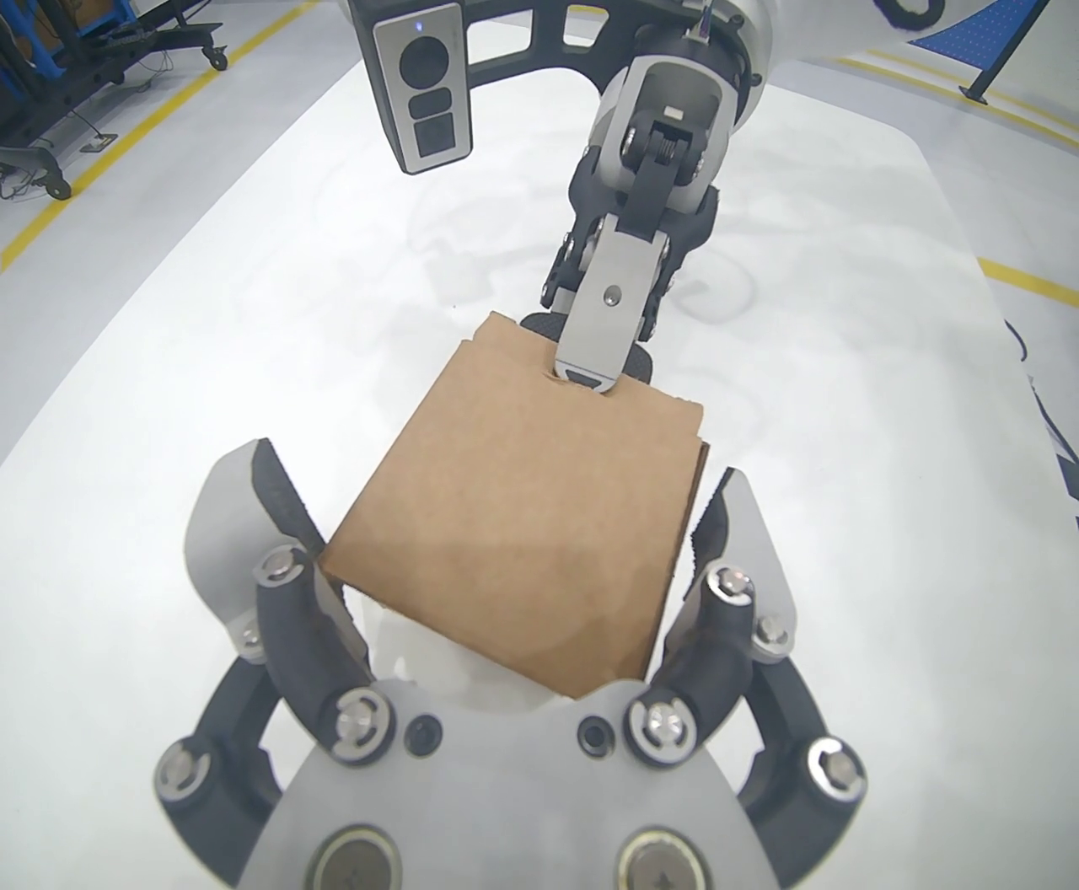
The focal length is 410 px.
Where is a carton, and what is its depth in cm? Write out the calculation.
Position in the image: (539, 436)
Edge pixels: (400, 434), (673, 570)
Span in the image = √((673 - 400)² + (570 - 434)²) = 305 px
Physical span ≈ 8.2 cm
Depth = focal length × physical span / span in the image = 410 × 8.2 / 305 = 11.0 cm
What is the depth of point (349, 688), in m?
0.062
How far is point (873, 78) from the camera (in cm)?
174.5
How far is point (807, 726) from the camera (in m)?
0.068
